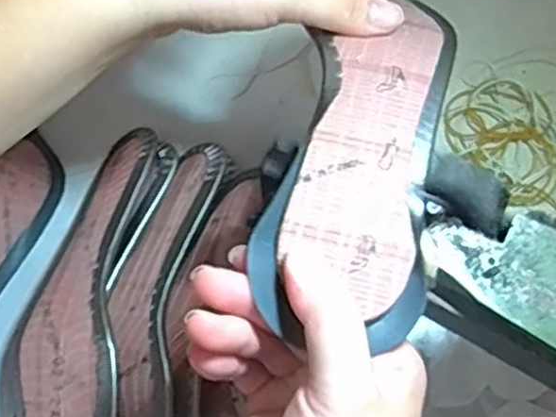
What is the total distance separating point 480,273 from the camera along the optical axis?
279 mm

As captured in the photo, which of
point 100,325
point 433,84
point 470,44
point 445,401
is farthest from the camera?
point 470,44

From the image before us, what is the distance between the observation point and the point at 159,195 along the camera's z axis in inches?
17.83

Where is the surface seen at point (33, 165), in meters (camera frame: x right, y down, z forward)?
(-0.163, -0.029, 0.472)

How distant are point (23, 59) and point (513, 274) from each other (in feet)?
0.692

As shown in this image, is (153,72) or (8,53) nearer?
(8,53)

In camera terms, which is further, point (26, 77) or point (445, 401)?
point (445, 401)

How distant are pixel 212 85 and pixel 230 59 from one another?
0.023 meters

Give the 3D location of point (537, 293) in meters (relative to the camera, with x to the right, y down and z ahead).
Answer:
(0.104, 0.034, 0.275)

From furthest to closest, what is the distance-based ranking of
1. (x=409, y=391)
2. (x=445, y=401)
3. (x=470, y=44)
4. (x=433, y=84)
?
(x=470, y=44) > (x=445, y=401) > (x=433, y=84) > (x=409, y=391)

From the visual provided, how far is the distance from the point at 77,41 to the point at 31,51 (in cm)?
1.8

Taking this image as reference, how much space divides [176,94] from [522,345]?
321mm

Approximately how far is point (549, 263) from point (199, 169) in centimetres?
24.4

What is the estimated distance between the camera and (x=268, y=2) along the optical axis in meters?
0.293

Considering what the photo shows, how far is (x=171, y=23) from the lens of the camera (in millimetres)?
286

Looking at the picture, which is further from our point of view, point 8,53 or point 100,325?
point 100,325

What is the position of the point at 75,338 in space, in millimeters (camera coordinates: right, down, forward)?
(-114, 73, 399)

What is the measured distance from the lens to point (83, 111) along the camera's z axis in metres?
0.503

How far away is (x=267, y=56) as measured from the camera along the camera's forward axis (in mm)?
514

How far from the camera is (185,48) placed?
0.517m

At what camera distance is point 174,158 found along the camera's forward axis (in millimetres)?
465

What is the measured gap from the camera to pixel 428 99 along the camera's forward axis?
304mm

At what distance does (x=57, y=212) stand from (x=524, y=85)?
34.7 centimetres
